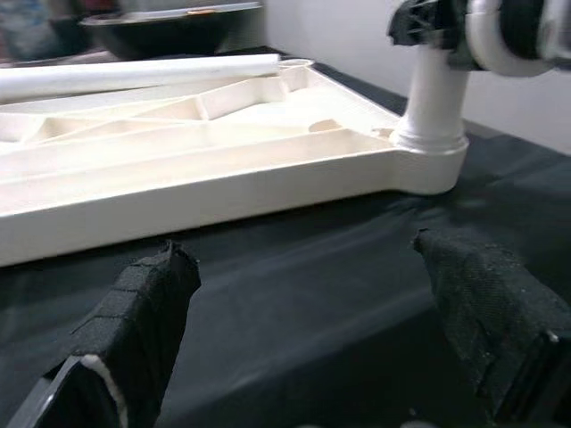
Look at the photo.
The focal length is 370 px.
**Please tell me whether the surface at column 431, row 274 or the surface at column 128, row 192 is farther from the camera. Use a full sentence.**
In this photo, of the surface at column 431, row 274 and the surface at column 128, row 192, the more distant one is the surface at column 128, row 192.

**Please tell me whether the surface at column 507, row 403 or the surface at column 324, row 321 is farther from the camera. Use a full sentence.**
In this photo, of the surface at column 507, row 403 and the surface at column 324, row 321, the more distant one is the surface at column 324, row 321.

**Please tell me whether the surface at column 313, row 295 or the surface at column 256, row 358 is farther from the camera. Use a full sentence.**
In this photo, of the surface at column 313, row 295 and the surface at column 256, row 358, the more distant one is the surface at column 313, row 295.

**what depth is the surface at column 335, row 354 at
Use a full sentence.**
Seen from the camera, the surface at column 335, row 354 lies at a depth of 7.1 in.

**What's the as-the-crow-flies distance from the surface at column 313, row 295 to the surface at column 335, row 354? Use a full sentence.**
The distance separating the surface at column 313, row 295 and the surface at column 335, row 354 is roughly 1.6 in.

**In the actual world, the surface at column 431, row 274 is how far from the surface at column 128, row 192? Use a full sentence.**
The vector from the surface at column 431, row 274 to the surface at column 128, row 192 has a length of 7.6 in.

